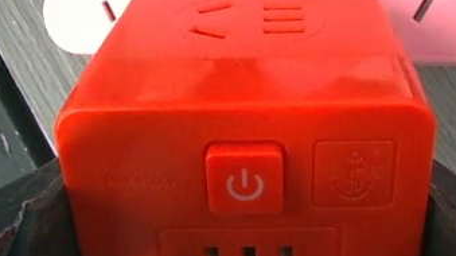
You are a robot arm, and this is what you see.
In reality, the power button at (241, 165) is 1.2 centimetres wide.
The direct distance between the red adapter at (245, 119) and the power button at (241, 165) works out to 0.7 centimetres.
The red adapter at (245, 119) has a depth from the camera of 8.7 centimetres.
